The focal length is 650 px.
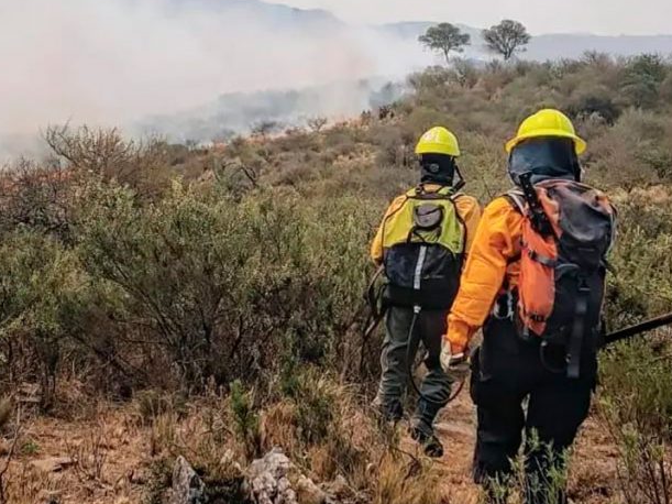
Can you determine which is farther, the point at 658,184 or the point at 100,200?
the point at 658,184

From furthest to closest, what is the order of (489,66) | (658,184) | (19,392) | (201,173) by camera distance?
(489,66)
(201,173)
(658,184)
(19,392)

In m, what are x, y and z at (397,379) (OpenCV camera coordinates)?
(0.42, 0.86, 4.42)

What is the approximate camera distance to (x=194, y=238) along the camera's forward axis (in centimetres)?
473

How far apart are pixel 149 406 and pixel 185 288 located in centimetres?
86

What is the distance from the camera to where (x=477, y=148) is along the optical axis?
59.3 feet

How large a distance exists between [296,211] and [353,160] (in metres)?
19.1

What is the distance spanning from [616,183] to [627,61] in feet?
65.2

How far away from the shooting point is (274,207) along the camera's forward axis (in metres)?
5.68

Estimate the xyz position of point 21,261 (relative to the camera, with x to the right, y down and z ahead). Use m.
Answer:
(-2.76, 0.08, 5.78)

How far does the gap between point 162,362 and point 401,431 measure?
1832 millimetres

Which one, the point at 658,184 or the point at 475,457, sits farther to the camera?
the point at 658,184

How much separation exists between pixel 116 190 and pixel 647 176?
17072 millimetres

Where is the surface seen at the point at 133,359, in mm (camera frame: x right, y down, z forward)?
(-1570, 831, 5111)

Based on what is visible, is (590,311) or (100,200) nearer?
(590,311)

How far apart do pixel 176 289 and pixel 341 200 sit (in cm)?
585

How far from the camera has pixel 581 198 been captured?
106 inches

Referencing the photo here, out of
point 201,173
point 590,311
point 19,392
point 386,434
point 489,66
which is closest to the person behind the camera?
point 590,311

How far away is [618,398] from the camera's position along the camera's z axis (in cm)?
445

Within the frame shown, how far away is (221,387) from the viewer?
4529 millimetres

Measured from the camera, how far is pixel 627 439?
2396 millimetres

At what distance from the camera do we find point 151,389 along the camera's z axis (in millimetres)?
4570

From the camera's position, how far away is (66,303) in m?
4.99
